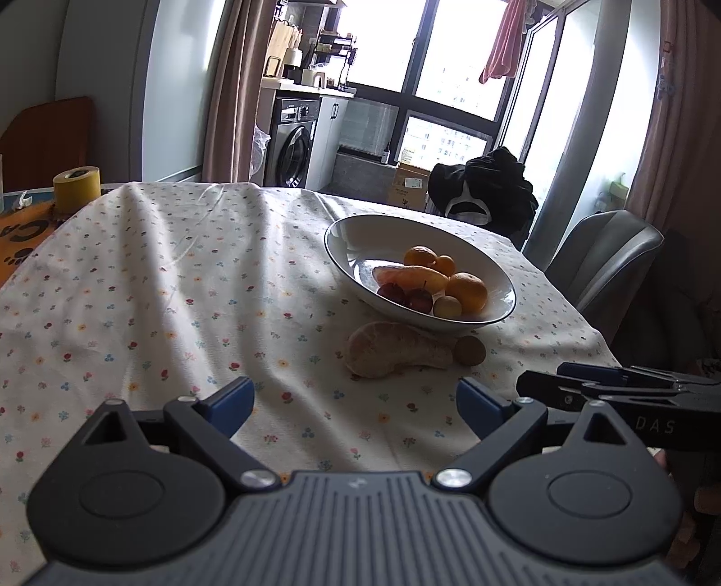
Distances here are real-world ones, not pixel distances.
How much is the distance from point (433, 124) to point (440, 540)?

116.6 inches.

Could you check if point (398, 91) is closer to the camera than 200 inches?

Yes.

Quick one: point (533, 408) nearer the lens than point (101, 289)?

Yes.

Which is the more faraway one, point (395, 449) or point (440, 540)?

Point (395, 449).

